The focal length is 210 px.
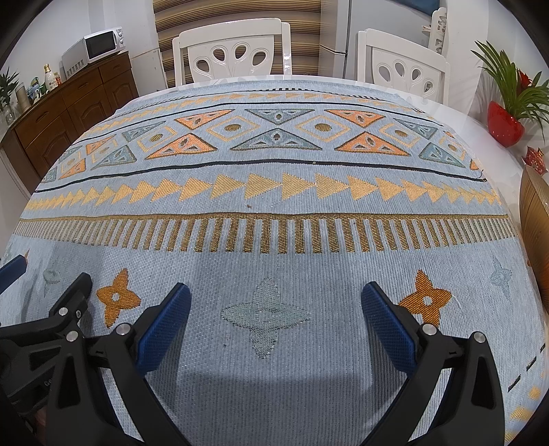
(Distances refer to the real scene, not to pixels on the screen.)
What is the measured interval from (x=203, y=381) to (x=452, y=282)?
0.542 ft

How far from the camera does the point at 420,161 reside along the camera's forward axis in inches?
7.09

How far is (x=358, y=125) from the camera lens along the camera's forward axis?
0.707ft

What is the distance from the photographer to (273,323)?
3.96 inches

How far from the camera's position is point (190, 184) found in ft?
0.539

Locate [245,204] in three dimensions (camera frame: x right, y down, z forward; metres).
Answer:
(-0.021, -0.015, 0.148)

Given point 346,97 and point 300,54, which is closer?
point 346,97

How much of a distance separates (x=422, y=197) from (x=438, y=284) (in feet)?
0.266

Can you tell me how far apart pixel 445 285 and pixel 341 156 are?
141 millimetres

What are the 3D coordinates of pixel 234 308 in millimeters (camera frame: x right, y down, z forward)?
(-21, 43, 106)

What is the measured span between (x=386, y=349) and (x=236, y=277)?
3.42 inches

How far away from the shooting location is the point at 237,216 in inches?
5.59

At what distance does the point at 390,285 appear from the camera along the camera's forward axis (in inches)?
4.31

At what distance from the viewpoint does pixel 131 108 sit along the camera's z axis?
1.075ft

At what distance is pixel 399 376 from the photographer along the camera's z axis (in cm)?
7.7

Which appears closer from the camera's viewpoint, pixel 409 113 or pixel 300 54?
pixel 409 113
